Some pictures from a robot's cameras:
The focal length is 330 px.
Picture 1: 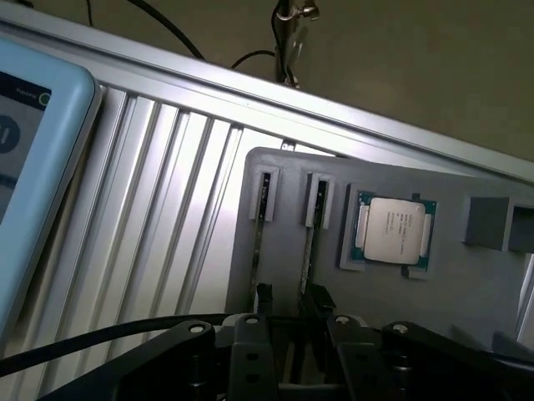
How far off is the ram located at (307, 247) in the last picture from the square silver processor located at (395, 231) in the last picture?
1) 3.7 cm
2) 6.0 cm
2
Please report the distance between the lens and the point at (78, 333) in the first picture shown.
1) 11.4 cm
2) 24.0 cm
2
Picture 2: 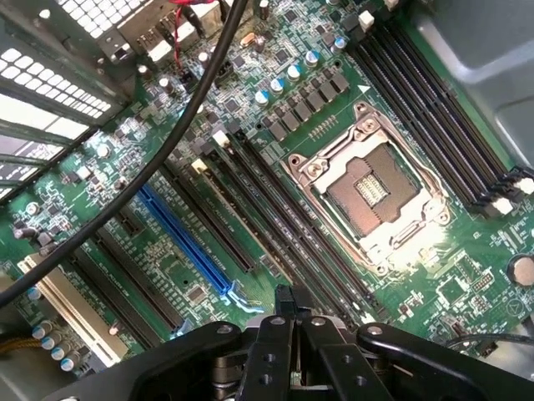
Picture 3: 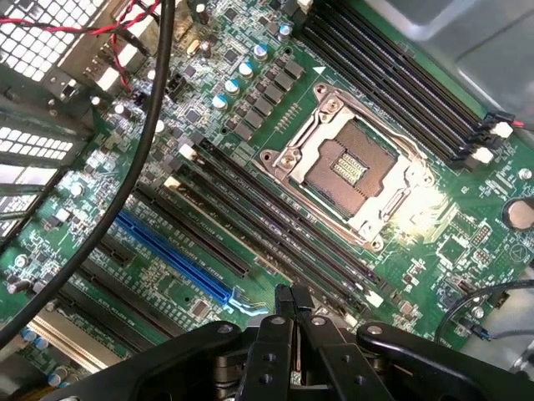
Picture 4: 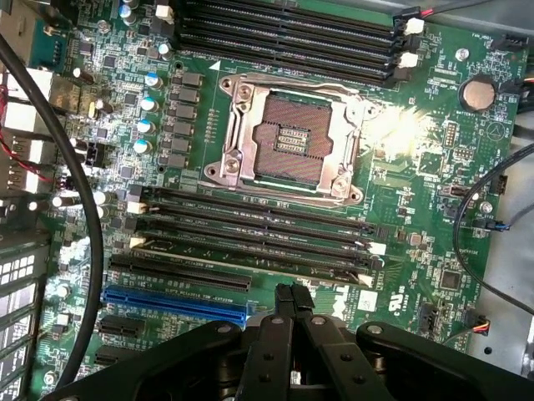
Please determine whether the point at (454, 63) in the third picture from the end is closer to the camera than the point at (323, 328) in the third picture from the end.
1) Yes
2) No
2
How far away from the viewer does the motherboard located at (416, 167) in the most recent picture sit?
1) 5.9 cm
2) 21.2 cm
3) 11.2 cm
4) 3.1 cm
2
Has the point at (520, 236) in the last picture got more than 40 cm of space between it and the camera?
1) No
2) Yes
1
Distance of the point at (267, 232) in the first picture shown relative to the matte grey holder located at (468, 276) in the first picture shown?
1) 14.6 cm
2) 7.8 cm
1
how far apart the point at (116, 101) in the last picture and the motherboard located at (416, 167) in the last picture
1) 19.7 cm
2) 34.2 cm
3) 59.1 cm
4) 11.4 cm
1
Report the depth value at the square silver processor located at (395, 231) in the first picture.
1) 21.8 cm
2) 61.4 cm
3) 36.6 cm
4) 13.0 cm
1
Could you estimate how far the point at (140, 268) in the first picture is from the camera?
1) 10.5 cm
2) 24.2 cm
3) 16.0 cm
2
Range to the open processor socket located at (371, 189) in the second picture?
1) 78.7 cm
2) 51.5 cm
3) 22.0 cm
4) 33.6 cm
3
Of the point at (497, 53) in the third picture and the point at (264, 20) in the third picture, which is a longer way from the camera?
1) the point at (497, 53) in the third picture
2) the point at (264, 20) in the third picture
2
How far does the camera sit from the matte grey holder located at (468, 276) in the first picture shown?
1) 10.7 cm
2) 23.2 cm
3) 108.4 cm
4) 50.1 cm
2
